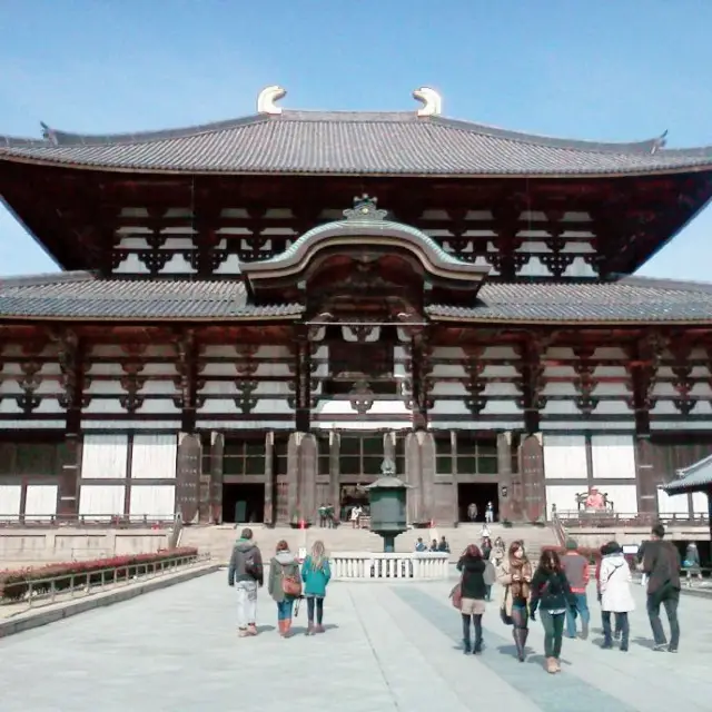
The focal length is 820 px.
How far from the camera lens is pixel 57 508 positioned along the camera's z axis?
100 ft

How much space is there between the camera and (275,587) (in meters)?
12.9

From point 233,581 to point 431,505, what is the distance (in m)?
17.9

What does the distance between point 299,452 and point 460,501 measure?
9.57m

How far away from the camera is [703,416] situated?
32219mm

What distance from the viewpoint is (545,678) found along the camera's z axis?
969cm

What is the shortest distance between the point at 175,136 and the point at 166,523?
70.0 ft

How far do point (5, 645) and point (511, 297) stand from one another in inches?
986

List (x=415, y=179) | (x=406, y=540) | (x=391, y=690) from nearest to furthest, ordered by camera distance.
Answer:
1. (x=391, y=690)
2. (x=406, y=540)
3. (x=415, y=179)

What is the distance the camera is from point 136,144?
39.6 meters

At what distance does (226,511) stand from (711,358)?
2096cm

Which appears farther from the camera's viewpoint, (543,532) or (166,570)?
(543,532)

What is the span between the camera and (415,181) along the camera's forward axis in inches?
1340

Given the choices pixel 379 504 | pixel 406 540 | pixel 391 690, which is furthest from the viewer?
pixel 406 540

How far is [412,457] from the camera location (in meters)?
31.0

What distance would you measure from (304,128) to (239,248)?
44.7 ft

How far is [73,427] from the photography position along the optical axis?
31141mm

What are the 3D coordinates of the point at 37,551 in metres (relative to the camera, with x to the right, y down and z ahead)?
(-10.73, 6.57, 27.58)

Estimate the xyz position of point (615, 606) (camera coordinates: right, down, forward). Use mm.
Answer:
(3777, 3648, 11914)

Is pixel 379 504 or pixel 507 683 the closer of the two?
pixel 507 683

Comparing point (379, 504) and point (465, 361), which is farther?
point (465, 361)

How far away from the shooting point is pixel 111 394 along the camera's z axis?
31.9 meters

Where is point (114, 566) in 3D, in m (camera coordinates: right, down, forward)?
(-5.86, 5.11, 19.86)
